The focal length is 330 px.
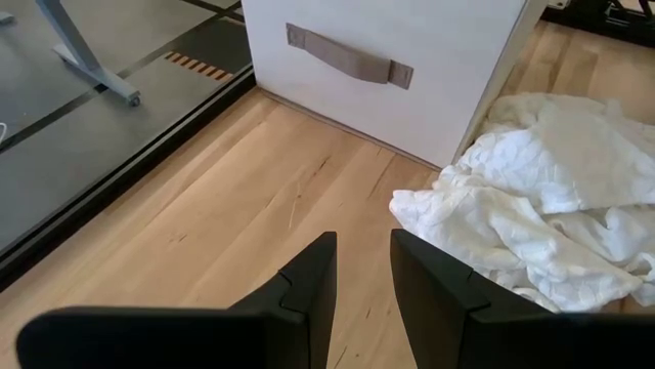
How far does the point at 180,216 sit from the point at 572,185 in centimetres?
36.2

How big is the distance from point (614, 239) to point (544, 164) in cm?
8.0

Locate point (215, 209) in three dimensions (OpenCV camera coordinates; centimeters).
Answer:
(-12.2, 2.3, 35.4)

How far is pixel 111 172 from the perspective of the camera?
368mm

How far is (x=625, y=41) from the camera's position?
0.563 metres

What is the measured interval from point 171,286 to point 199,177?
0.126 meters

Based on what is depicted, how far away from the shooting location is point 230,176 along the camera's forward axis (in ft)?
1.245

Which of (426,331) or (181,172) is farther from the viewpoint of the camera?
(181,172)

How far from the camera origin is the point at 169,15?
2397 millimetres

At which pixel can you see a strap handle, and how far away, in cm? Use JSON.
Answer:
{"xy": [349, 53], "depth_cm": 32.3}

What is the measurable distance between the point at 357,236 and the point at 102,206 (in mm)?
275

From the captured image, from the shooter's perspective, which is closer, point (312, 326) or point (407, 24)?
point (312, 326)

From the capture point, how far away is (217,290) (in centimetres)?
30.4

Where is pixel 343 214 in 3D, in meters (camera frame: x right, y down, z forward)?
(0.014, 0.028, 0.352)

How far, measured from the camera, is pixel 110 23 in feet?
7.646

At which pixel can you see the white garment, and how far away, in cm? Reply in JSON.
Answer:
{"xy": [554, 205], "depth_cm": 26.8}

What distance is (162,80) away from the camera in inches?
76.03

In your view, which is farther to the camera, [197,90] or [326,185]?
[197,90]

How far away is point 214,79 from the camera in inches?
76.39
